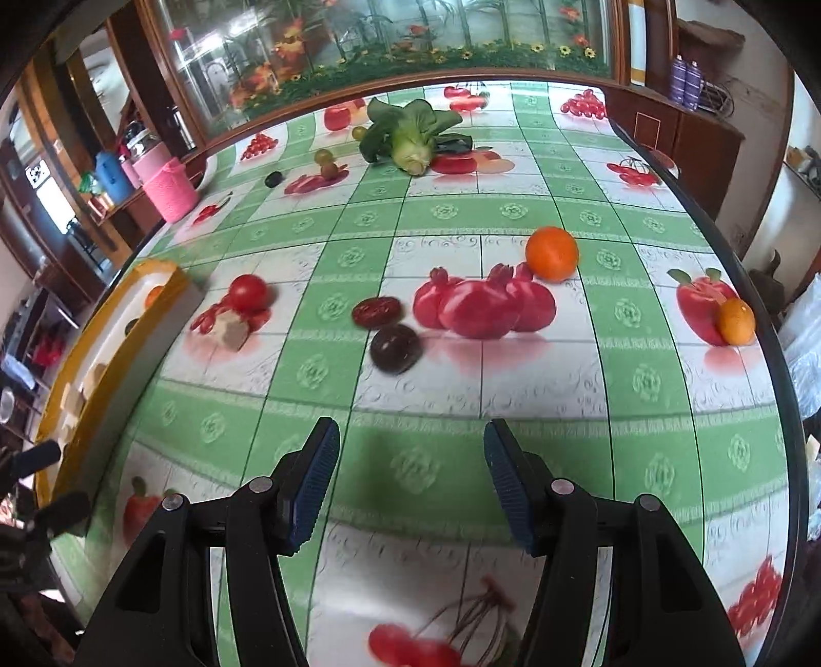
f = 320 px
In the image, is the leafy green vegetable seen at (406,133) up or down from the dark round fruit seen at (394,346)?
up
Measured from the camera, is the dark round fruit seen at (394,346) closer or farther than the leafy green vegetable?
closer
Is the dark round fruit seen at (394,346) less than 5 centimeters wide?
yes
